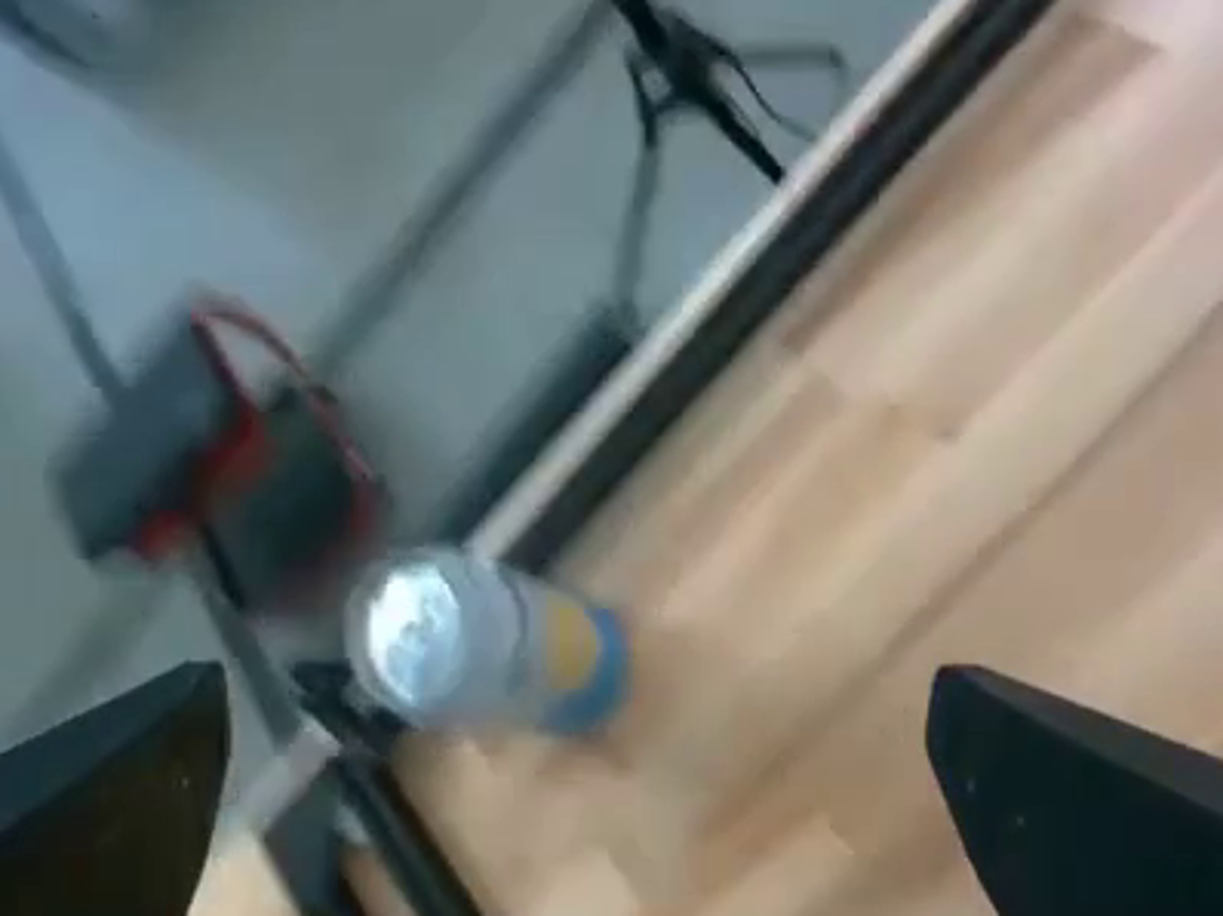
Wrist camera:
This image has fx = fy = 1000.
I'd like to know the width of the lone can.
A: 6.4 cm B: 12.6 cm C: 3.3 cm
=> A
Tell me how far into the scene the lone can sits, measured from the camera.
A: 74.2 cm B: 156.8 cm C: 35.1 cm
=> C
